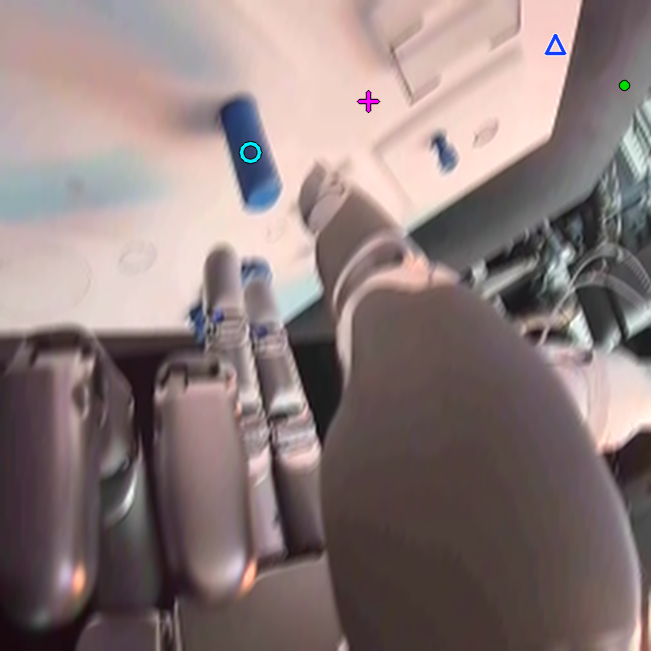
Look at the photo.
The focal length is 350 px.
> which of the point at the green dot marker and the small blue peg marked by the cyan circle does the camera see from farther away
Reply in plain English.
Between the point at the green dot marker and the small blue peg marked by the cyan circle, the object deeper in the scene is the point at the green dot marker.
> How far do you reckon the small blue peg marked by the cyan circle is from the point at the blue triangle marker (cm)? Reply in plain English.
The small blue peg marked by the cyan circle and the point at the blue triangle marker are 21.5 cm apart.
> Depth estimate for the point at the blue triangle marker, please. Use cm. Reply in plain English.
The estimated depth of the point at the blue triangle marker from the camera is 17.6 cm.
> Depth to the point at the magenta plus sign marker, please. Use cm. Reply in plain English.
The point at the magenta plus sign marker lies at roughly 17.9 cm from the camera.
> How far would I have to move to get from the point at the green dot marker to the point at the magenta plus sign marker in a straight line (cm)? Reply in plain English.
The direct distance between the point at the green dot marker and the point at the magenta plus sign marker works out to 31.8 cm.
